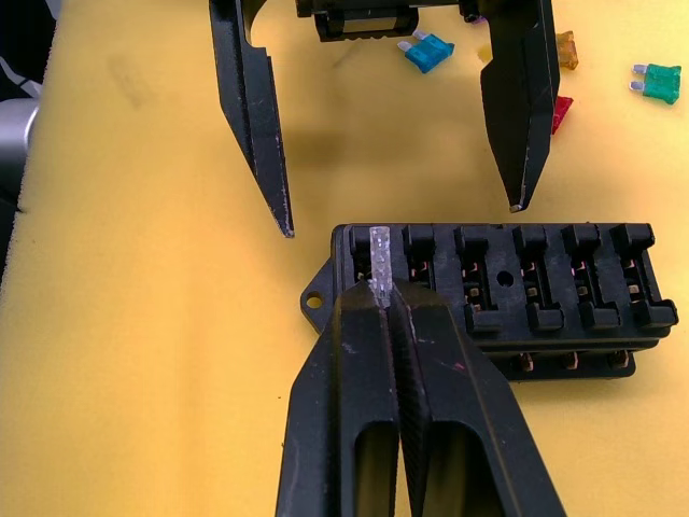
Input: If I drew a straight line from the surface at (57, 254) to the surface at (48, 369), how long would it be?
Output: about 4 centimetres
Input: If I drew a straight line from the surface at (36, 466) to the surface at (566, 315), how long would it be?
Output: about 15 centimetres
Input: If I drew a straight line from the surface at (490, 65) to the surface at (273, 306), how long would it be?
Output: about 11 centimetres
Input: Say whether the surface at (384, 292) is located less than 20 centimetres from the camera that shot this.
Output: yep
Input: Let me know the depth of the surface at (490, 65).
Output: about 14 centimetres
